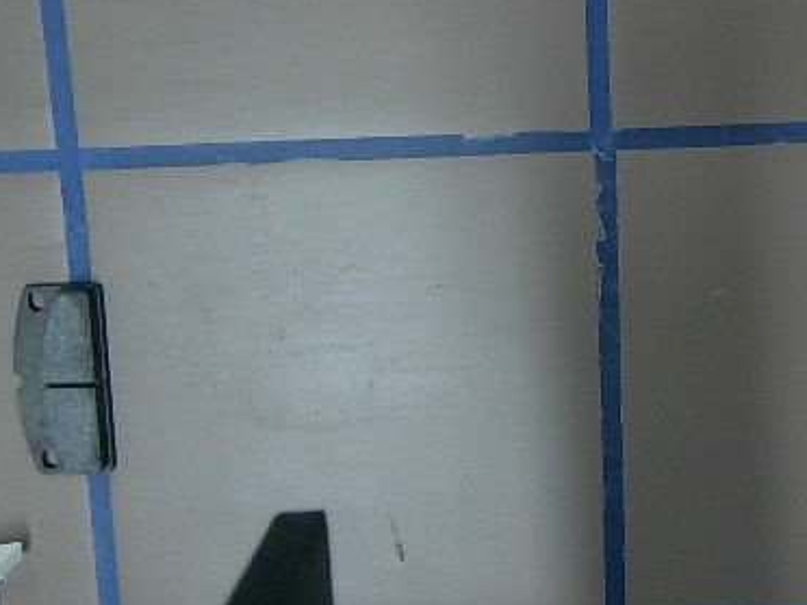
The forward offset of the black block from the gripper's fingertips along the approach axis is 287 mm.
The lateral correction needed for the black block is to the left.
